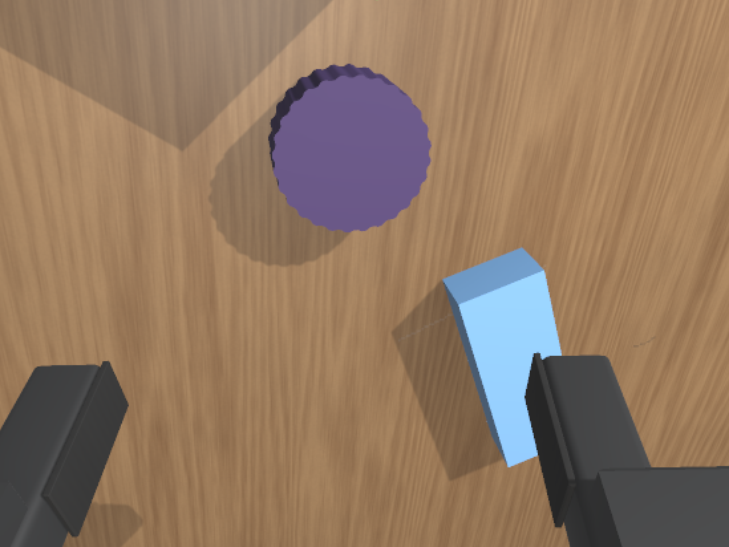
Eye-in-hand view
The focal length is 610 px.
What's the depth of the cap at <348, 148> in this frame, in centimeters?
~14.1 cm
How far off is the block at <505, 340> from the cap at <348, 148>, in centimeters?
~7.4 cm
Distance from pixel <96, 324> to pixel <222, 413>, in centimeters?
~4.6 cm
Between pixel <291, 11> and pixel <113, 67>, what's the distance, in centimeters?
~4.1 cm
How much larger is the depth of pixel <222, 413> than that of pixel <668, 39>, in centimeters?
~2.8 cm
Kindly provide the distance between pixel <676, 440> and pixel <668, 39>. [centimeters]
~15.3 cm
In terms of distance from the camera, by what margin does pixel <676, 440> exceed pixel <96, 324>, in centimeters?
~6.9 cm
